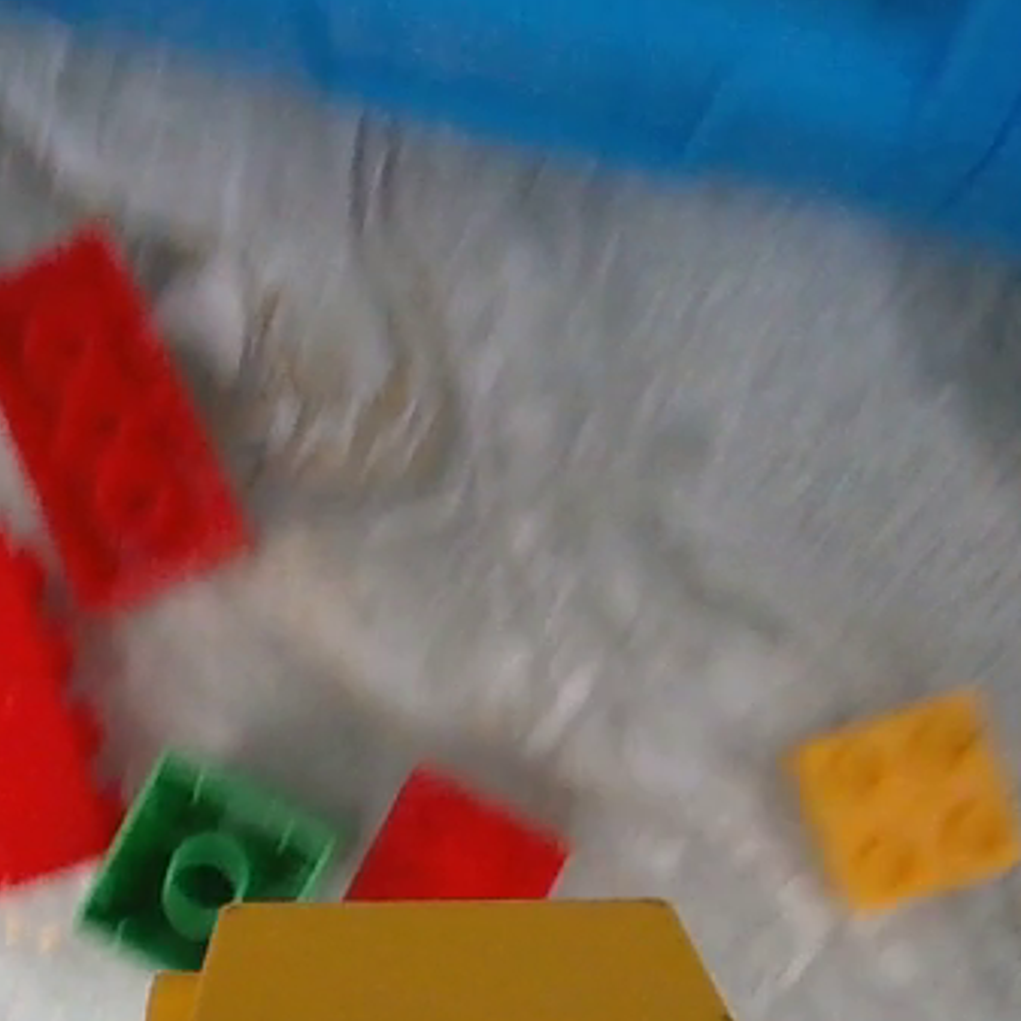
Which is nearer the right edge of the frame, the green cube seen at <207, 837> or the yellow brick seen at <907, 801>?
the yellow brick
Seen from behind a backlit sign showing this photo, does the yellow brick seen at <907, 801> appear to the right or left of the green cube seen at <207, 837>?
left
